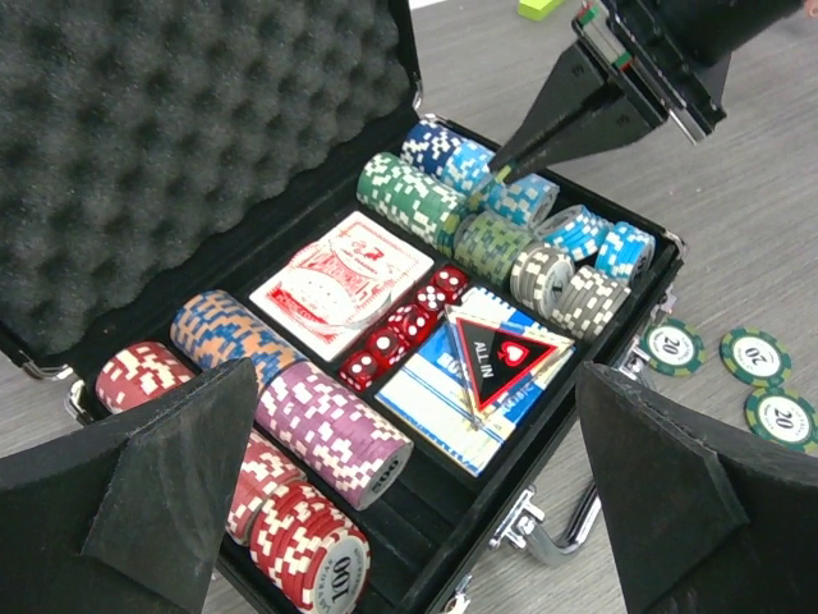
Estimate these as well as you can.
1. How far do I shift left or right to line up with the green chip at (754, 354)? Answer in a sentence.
Taken left-right from the claw, the green chip at (754, 354) is located 0.198 m right.
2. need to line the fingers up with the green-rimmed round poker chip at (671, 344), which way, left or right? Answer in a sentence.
With respect to the fingers, the green-rimmed round poker chip at (671, 344) is located on the right.
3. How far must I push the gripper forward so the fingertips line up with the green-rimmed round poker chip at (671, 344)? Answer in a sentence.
To be level with the green-rimmed round poker chip at (671, 344), the gripper must still advance 0.112 m.
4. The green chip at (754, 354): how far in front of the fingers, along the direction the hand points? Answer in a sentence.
Ignoring sideways offset, the green chip at (754, 354) is ahead of the fingertips along the approach axis by 0.105 m.
